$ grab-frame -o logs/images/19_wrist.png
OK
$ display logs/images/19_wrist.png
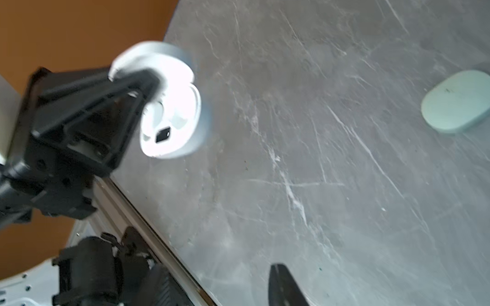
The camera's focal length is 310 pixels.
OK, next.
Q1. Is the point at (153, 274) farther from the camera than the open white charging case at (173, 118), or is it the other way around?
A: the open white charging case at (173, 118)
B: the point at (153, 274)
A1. A

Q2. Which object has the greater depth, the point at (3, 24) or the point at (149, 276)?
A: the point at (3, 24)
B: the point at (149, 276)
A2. A

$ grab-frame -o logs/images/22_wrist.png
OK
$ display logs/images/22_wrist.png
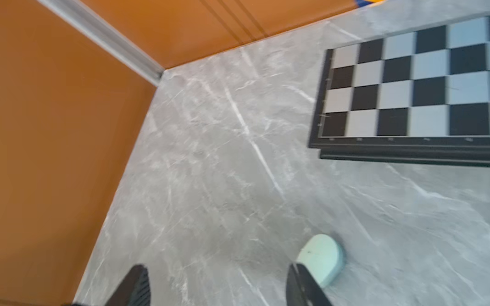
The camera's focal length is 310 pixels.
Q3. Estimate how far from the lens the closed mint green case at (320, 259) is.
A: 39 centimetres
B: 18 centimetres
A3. A

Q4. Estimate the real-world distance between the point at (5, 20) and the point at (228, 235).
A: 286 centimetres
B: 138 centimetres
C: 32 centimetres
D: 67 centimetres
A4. D

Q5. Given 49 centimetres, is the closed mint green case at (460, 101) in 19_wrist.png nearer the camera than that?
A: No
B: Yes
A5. B

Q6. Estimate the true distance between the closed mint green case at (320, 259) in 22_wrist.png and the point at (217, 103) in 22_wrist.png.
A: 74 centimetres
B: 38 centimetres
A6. B

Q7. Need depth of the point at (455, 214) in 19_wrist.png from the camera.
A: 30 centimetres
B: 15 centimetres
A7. A

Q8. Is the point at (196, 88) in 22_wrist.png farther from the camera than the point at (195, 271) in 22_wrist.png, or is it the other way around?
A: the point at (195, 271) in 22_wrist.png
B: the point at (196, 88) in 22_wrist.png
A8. B

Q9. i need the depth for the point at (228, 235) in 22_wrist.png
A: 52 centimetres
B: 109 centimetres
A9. A

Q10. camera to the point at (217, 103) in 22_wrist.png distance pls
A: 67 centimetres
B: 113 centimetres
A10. A

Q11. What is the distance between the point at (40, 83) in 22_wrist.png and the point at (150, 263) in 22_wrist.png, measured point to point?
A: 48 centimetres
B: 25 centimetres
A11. A

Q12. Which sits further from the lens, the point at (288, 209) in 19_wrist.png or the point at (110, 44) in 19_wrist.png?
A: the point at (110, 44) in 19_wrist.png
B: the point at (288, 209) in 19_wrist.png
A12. A

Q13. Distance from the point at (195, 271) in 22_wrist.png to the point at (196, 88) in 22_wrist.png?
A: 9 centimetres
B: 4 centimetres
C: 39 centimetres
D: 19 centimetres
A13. C

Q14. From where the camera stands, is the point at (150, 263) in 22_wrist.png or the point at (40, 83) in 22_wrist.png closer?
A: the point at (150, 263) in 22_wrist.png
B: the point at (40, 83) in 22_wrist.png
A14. A

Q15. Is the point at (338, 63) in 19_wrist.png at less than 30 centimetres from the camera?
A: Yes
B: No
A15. B

